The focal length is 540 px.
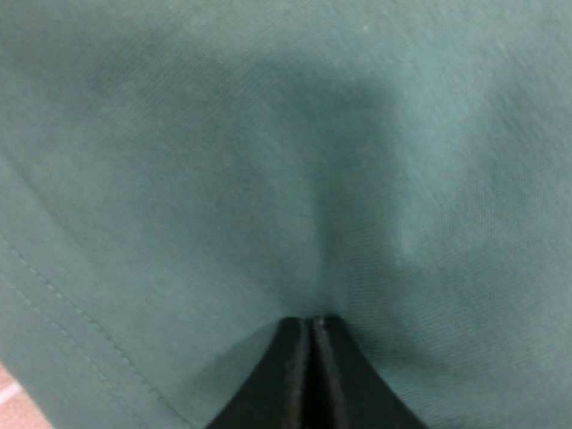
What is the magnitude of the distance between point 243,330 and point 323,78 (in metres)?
0.054

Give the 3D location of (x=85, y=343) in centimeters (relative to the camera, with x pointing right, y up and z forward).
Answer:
(-4.3, -2.8, 11.7)

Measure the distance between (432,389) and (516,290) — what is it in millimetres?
27

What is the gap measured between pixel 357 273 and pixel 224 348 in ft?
0.110

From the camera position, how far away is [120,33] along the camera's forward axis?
96mm

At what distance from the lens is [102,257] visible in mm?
113

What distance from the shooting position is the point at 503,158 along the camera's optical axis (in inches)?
3.71

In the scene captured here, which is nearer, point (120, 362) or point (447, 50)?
point (447, 50)

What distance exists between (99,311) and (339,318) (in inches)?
2.01

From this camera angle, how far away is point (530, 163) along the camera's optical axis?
94 millimetres

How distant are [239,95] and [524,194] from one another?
54mm

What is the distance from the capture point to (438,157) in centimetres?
9.5

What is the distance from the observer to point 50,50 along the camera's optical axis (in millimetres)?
99

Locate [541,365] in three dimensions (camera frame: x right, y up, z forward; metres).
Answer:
(0.049, -0.029, 0.102)

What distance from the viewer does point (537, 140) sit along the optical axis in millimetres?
92

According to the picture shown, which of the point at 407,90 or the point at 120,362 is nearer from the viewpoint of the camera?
the point at 407,90

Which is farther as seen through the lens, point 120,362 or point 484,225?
point 120,362

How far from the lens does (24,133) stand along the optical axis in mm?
107

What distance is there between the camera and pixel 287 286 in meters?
0.110

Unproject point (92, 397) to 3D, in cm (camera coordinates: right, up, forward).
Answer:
(-4.2, -4.0, 11.9)

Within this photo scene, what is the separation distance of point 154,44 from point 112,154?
0.023 metres
